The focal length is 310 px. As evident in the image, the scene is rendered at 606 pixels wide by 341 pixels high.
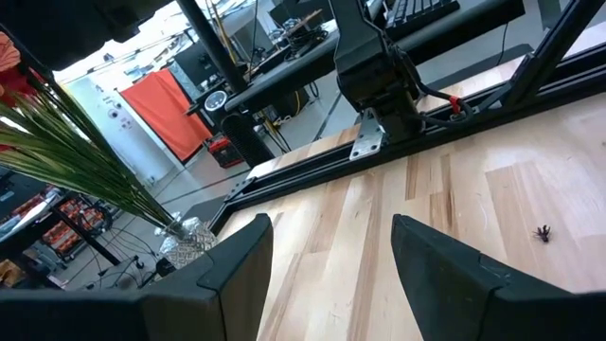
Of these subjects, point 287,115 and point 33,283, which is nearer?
point 33,283

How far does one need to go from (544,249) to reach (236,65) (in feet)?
2.808

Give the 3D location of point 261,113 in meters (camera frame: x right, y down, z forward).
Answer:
(-0.139, -0.190, 0.974)

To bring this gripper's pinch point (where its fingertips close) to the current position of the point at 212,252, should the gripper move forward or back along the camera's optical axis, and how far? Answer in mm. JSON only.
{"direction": "back", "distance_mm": 35}

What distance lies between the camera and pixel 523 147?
12.60 inches

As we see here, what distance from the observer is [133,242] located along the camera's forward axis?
3.594 metres

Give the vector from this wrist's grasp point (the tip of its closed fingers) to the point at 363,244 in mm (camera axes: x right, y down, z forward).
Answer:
(53, 60, 227)

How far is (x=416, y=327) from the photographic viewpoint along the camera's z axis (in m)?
0.233

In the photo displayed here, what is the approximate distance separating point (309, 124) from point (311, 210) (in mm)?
3277

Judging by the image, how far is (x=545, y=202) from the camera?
256 mm

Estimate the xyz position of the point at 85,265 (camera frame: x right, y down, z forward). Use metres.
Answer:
(-2.797, 1.176, 3.862)

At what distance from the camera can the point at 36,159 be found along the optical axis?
0.266m

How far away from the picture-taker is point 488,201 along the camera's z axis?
0.291m

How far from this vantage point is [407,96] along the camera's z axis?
0.398 metres

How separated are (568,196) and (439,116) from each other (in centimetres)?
21.3

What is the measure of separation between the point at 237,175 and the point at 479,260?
3.626 m

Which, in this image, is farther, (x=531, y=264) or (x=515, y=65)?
(x=515, y=65)

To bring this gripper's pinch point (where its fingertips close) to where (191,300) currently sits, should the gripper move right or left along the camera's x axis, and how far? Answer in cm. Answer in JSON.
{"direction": "left", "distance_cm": 2.8}

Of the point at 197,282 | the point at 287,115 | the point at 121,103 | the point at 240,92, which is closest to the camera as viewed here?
the point at 197,282

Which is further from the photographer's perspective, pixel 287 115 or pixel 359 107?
pixel 287 115

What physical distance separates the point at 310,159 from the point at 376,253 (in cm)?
27.6

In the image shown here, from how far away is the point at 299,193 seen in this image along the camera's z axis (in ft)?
1.709

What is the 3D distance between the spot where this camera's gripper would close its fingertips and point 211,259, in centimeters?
5.0

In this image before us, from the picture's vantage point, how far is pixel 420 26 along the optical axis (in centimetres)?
66.8

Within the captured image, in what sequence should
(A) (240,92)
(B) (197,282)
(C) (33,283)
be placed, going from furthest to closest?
(C) (33,283) > (A) (240,92) > (B) (197,282)

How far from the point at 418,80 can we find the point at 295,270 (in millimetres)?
296

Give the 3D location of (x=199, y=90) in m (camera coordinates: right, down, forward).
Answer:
(-1.333, -1.038, 3.839)
